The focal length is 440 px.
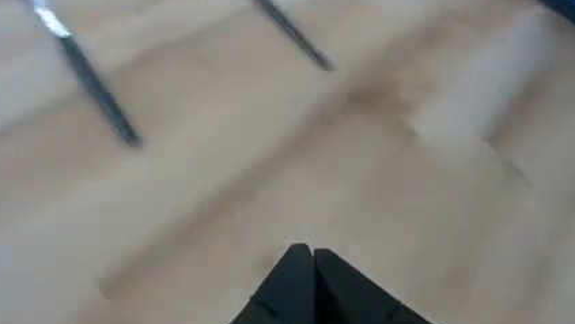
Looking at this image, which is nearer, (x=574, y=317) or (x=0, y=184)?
(x=0, y=184)

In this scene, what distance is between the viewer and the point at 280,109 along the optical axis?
282mm

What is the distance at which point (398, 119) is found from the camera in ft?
1.02

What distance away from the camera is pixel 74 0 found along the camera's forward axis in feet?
0.92

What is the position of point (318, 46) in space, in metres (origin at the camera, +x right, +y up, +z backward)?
(0.023, 0.084, -0.331)

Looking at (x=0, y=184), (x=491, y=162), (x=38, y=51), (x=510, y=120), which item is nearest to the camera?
(x=0, y=184)

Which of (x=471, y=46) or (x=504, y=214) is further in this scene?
(x=471, y=46)

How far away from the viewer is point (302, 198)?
0.808 feet

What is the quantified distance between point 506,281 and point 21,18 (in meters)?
0.33

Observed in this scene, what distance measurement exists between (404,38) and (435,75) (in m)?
0.04

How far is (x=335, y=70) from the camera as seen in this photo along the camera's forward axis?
12.64 inches

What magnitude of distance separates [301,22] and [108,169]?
0.19 meters

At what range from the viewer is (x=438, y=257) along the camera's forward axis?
25.1 cm

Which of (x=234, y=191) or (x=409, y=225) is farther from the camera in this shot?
(x=409, y=225)

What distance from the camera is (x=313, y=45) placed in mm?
329

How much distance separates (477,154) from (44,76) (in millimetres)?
282

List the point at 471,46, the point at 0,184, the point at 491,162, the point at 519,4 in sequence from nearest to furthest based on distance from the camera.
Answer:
1. the point at 0,184
2. the point at 491,162
3. the point at 471,46
4. the point at 519,4

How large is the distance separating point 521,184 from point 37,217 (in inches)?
11.89

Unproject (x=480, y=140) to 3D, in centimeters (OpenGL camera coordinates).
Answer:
(14.1, 1.5, -32.6)

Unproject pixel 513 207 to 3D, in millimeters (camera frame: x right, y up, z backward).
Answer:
(151, -31, -296)

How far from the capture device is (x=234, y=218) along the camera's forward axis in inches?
8.88

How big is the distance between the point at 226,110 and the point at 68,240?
4.57 inches

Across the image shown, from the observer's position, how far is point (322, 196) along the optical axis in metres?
0.25
